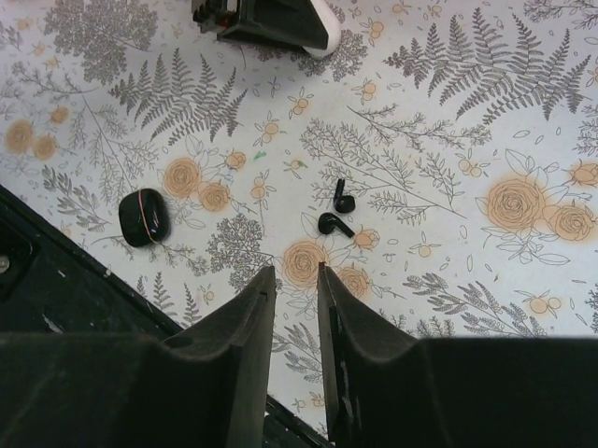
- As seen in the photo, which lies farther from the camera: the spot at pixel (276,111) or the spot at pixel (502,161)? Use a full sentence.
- Looking at the spot at pixel (276,111) and the spot at pixel (502,161), the one further back is the spot at pixel (276,111).
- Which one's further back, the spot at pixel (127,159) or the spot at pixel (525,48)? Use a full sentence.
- Ranking the spot at pixel (127,159) and the spot at pixel (525,48) by depth, the farther comes out as the spot at pixel (127,159).
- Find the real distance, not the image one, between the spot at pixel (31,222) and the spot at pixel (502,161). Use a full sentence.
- The direct distance between the spot at pixel (31,222) and the spot at pixel (502,161) works out to 459 mm.
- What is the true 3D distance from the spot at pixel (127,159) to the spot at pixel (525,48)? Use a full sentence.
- A straight line from the spot at pixel (127,159) to the spot at pixel (525,48) would be 375 mm long.
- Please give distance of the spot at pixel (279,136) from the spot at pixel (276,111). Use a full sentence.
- The spot at pixel (276,111) lies at a distance from the spot at pixel (279,136) of about 25 mm.
